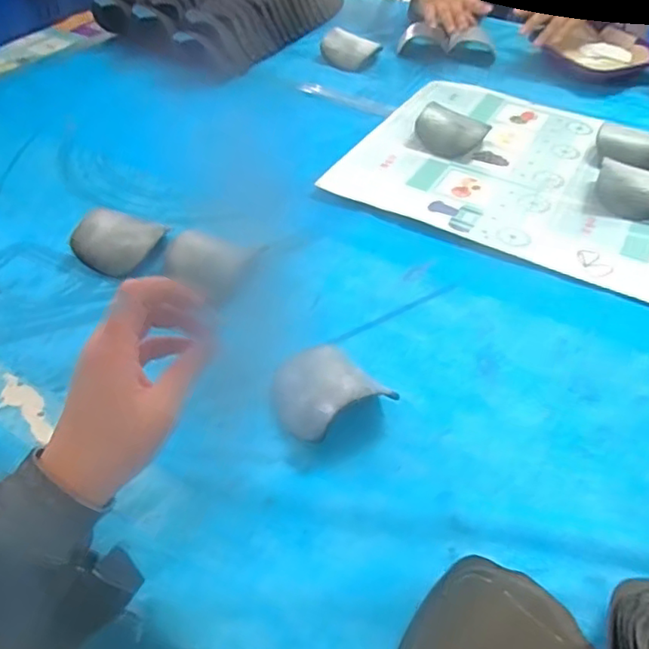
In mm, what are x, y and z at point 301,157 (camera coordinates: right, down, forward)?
(-31, -225, 791)

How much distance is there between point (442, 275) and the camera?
636 mm

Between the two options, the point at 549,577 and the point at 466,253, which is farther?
the point at 466,253

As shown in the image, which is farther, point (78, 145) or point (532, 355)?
point (78, 145)

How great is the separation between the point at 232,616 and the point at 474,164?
2.081 feet

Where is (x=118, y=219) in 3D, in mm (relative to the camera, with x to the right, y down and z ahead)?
(-221, -113, 629)

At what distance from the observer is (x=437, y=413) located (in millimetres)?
503

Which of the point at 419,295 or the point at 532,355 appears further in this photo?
the point at 419,295

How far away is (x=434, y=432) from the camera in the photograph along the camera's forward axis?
49.0 cm

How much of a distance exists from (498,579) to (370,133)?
2.083 feet

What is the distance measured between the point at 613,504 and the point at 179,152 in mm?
679

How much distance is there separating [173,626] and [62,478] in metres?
0.13

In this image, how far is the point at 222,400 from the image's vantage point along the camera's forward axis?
0.52m

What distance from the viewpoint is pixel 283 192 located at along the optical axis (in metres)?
0.73

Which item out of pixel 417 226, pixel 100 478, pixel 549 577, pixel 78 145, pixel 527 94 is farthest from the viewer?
pixel 527 94

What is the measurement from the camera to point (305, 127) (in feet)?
2.80

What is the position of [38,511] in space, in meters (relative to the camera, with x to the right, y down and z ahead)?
(-0.157, 0.103, 0.322)

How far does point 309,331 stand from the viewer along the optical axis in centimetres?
57.0

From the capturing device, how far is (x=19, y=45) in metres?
1.09

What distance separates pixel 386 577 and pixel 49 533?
21.7 centimetres

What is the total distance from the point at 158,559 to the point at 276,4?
96.6 cm

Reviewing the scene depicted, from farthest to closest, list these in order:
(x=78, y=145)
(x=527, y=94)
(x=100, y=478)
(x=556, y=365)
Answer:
(x=527, y=94) → (x=78, y=145) → (x=556, y=365) → (x=100, y=478)

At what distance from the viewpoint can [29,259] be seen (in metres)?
0.65
